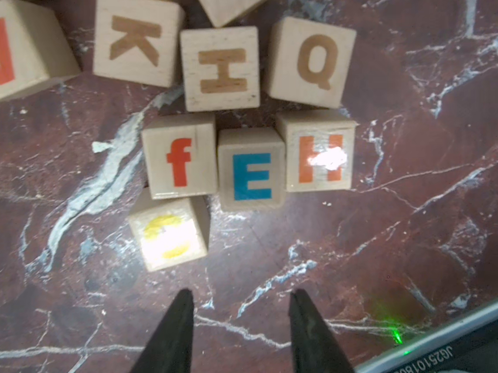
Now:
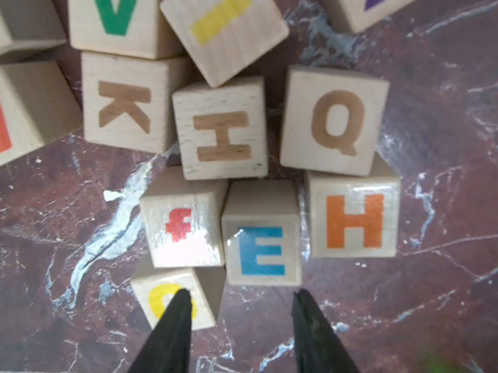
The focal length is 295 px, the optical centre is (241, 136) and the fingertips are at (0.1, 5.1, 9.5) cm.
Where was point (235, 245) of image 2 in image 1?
[229, 172]
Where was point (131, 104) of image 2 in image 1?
[142, 39]
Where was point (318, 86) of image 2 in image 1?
[304, 30]
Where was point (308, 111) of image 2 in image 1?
[296, 50]
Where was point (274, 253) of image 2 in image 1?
[262, 178]
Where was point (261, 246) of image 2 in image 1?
[251, 172]
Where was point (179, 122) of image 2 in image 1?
[185, 57]
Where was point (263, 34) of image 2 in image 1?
out of view
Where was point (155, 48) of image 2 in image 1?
out of view
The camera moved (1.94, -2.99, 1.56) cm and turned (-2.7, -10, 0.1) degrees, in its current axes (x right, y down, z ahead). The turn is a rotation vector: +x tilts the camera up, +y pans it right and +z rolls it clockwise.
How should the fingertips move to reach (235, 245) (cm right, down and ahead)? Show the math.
Same point in image 1: (229, 172)
Lens distortion: small
With the camera's turn undone = (229, 172) rotated by (2.7, 10, -0.1) degrees = (281, 158)
Disparity in y = 158 - 245 = -87 px
Pixels from centre = 158 - 136 = 22 px
Depth = (focal length * move down - pixels from centre * move ahead) / disparity = (295 * (-2.99) - 22 * 1.56) / (-87) = (-882.05 - 34.32) / (-87) = -916.37 / (-87) = 10.5 cm
Right of the camera ≈ -0.2 cm
Down from the camera ≈ 3.6 cm
Offset = (right, down, depth) - fingertips = (-0.2, 3.6, 10.5) - (0.1, 5.1, 9.5) = (-0.3, -1.5, 1.0) cm
Is that point where the fingertips would close? no
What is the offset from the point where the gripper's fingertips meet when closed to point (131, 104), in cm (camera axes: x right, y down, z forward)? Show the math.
Same point in image 1: (142, 39)
Lens distortion: small
With the camera's turn undone = (142, 39) rotated by (2.7, 10, -0.1) degrees = (195, 28)
Disparity in y = 28 - 104 = -76 px
Pixels from centre = 28 - 136 = -108 px
Depth = (focal length * move down - pixels from centre * move ahead) / disparity = (295 * (-2.99) - (-108) * 1.56) / (-76) = (-882.05 - (-168.48)) / (-76) = -713.57 / (-76) = 9.4 cm
Right of the camera = (x - centre x) * depth / focal length = (131 - 241) * 9.4 / 295 = -3.5 cm
Down from the camera = (y - centre y) * depth / focal length = (104 - 136) * 9.4 / 295 = -1.0 cm
Offset = (right, down, depth) - fingertips = (-3.5, -1.0, 9.4) - (0.1, 5.1, 9.5) = (-3.6, -6.1, -0.1) cm
Is that point where the fingertips would close? no
